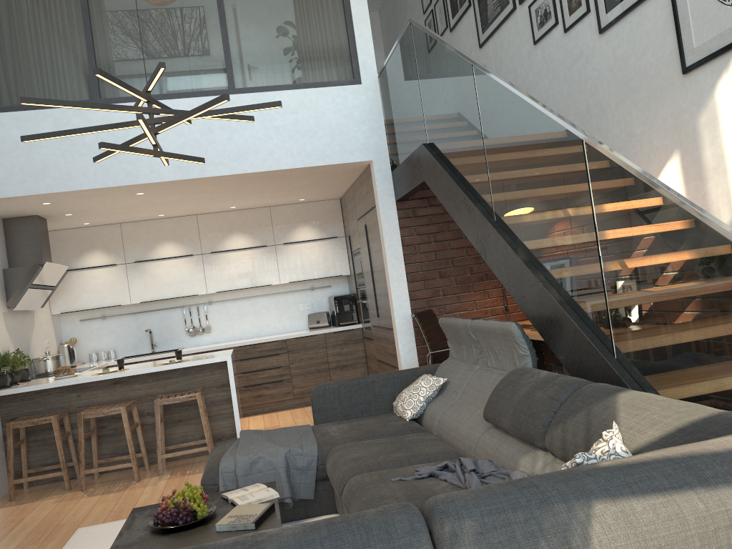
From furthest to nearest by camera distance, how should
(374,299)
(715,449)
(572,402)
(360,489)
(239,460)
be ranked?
(374,299)
(239,460)
(360,489)
(572,402)
(715,449)

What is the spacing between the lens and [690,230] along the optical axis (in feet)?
6.92

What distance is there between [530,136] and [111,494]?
12.8ft

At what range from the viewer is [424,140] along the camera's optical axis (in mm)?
4826

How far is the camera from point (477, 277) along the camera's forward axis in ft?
19.3

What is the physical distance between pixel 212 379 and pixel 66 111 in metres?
2.58

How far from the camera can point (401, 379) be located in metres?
4.36

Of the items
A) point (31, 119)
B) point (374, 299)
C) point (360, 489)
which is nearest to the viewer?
point (360, 489)

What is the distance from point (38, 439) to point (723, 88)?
5.59 meters

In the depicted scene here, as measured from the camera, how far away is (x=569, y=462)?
173cm

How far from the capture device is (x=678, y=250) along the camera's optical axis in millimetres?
2183

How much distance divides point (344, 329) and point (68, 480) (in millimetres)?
3348

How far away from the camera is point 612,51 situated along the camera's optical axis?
428cm

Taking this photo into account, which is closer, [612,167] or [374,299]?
[612,167]

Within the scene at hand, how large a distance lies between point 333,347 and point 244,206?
76.4 inches

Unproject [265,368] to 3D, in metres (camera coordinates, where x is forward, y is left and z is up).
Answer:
(7.27, 1.15, -1.08)

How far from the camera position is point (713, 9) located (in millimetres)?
3357

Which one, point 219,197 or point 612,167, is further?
point 219,197

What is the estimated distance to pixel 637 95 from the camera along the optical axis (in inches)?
161

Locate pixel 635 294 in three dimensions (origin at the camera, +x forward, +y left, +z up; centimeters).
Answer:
(246, -104, -8)

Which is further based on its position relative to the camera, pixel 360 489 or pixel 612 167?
pixel 360 489

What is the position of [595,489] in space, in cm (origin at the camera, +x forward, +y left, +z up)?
(141, -51, -48)

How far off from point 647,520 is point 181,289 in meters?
6.63
